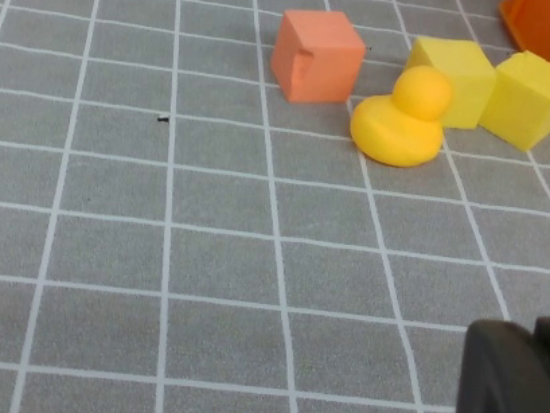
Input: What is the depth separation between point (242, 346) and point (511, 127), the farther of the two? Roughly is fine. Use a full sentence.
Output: The distance from the camera to point (511, 127) minus the distance to point (242, 346) comes out to 143 mm.
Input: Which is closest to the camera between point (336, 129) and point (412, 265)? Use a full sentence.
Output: Comparing point (336, 129) and point (412, 265), the smaller distance from the camera belongs to point (412, 265).
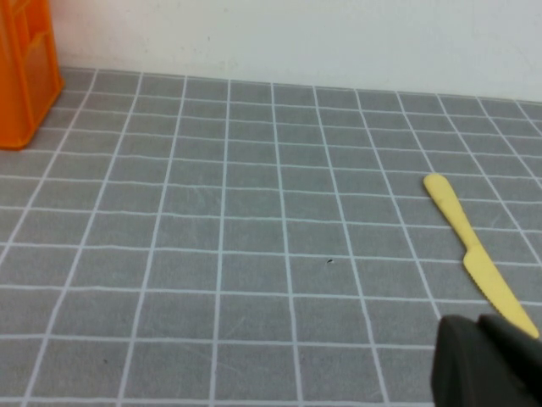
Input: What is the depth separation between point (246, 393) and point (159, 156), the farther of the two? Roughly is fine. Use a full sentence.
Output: The distance from the camera to point (159, 156) minus the distance to point (246, 393) comes out to 175 mm.
